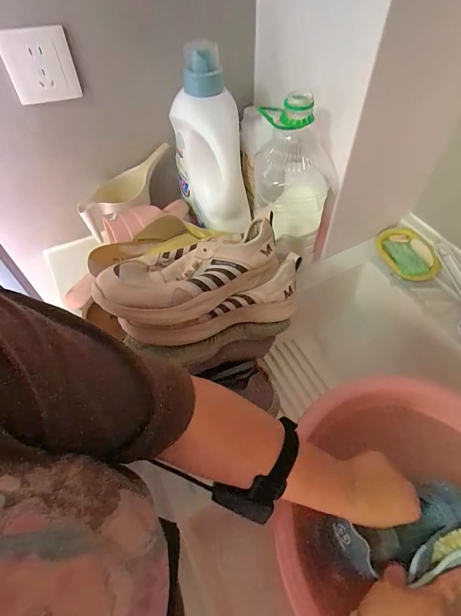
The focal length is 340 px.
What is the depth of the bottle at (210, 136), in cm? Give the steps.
Edges: (195, 39), (219, 230)
Actual size ~ 32.5 cm
Size in pixels = sqrt((219 - 195)**2 + (230 - 39)**2) = 193 px
Depth = focal length * actual size / size in pixels = 340 * 32.5 / 193 = 57.3 cm
